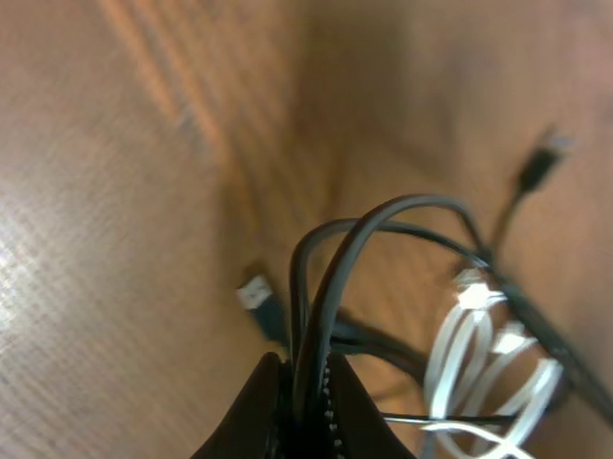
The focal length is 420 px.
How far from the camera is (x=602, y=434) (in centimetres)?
33.7

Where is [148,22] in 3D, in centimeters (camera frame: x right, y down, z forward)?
(-6.7, -8.8, 17.5)

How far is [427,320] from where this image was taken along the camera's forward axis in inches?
9.92

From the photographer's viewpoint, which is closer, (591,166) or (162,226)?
(162,226)

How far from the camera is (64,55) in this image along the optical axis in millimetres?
164

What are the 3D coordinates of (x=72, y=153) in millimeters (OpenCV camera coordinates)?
(-97, -31, 170)

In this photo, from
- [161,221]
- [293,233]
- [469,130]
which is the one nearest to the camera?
[161,221]

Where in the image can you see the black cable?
[333,273]

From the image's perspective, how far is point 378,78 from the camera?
0.220 m

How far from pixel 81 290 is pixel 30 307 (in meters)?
0.020

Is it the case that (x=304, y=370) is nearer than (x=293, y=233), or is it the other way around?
(x=304, y=370)

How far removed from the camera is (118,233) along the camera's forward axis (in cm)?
18.0

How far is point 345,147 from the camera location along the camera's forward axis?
0.712ft

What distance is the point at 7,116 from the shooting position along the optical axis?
0.159m

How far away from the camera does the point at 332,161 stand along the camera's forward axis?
0.706 ft

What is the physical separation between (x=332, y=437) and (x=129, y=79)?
165 mm

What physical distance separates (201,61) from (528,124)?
8.10 inches

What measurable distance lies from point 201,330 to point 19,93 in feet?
0.411
